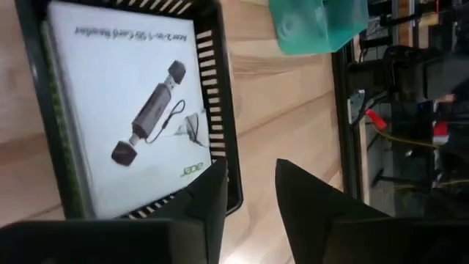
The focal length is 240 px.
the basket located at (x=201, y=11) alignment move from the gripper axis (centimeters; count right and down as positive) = [-3, -7]
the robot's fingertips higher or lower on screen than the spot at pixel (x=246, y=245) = higher
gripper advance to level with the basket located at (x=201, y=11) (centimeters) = 9
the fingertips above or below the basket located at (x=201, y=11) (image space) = below
